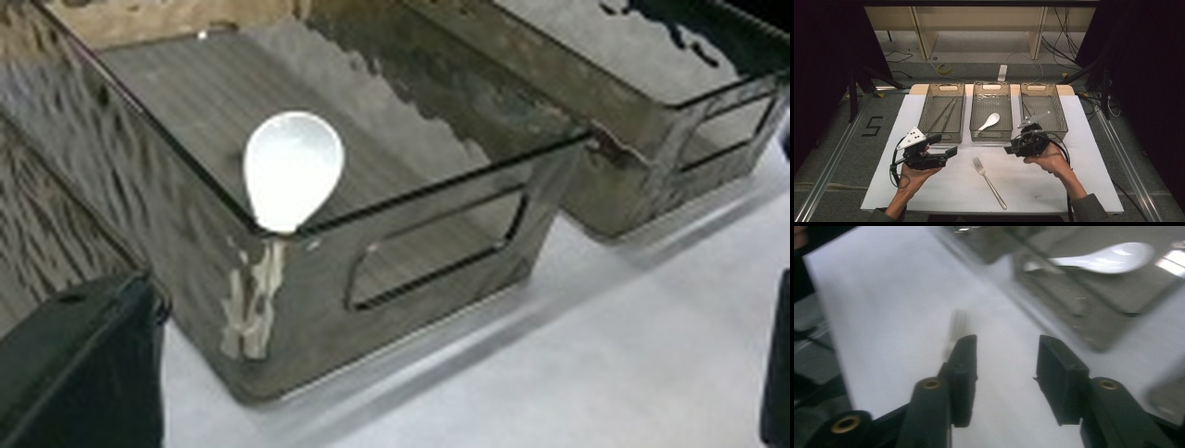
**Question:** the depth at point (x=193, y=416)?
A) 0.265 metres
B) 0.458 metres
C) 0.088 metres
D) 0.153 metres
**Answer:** A) 0.265 metres

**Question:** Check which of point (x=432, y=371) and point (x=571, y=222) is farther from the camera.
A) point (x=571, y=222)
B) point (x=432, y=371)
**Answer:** A) point (x=571, y=222)

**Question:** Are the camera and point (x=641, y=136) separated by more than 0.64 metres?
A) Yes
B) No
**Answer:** B) No

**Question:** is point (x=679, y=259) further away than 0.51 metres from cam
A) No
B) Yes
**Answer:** A) No

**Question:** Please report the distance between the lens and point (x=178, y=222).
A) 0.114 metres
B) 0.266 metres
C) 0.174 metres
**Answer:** B) 0.266 metres

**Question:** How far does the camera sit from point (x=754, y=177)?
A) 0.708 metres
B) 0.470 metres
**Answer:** B) 0.470 metres

